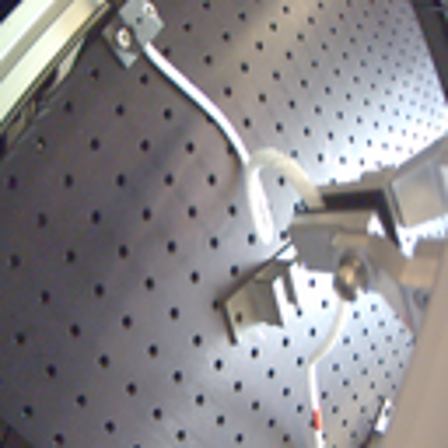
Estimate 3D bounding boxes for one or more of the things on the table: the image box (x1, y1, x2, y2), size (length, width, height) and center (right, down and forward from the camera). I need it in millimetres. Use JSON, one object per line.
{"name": "metal bracket", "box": [224, 245, 298, 343], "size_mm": [74, 44, 28], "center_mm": [38, 42, 284]}

